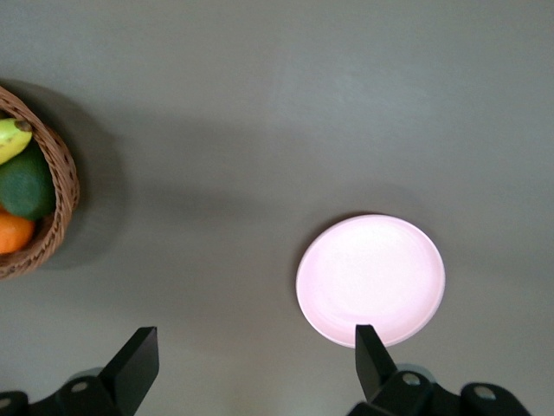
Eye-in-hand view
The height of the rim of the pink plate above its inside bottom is 0.7 inches.
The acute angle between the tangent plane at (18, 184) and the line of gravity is 77 degrees.
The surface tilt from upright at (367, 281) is 88 degrees.
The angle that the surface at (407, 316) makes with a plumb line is 65 degrees.
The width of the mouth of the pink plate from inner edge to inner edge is 7.2 inches.
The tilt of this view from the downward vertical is 16 degrees.
